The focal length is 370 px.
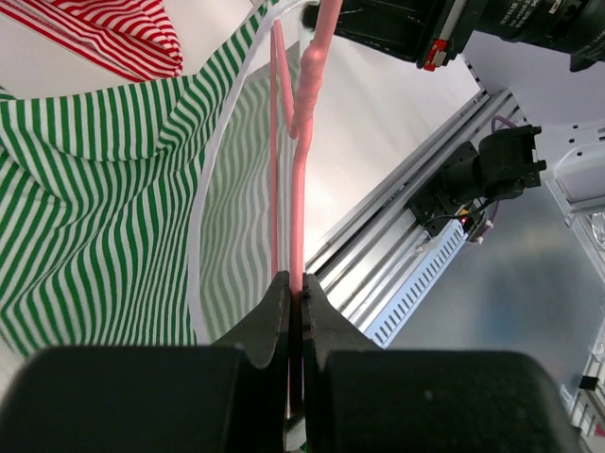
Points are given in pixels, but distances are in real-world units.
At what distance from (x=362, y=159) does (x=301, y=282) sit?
16.81 inches

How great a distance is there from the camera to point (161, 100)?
380mm

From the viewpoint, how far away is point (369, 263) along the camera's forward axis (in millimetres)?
497

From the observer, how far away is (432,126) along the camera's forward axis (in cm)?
61.2

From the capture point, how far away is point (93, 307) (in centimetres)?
32.7

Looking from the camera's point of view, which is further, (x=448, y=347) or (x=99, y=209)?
(x=448, y=347)

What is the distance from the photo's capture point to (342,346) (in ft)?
0.246

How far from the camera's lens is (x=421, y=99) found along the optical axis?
610 mm

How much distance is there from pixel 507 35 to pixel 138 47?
0.344 m

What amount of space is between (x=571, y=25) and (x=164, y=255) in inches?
14.18

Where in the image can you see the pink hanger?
(298, 169)

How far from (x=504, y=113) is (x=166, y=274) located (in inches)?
27.51

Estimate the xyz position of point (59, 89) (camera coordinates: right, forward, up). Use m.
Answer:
(-0.235, 0.350, 0.136)

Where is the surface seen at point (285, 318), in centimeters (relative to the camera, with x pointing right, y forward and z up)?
(-0.5, 9.5, -2.3)

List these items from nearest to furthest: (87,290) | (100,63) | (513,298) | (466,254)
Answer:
(87,290) → (100,63) → (466,254) → (513,298)

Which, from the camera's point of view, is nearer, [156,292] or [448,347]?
[156,292]

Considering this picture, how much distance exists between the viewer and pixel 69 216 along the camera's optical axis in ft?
1.087

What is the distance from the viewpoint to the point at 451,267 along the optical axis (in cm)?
57.3
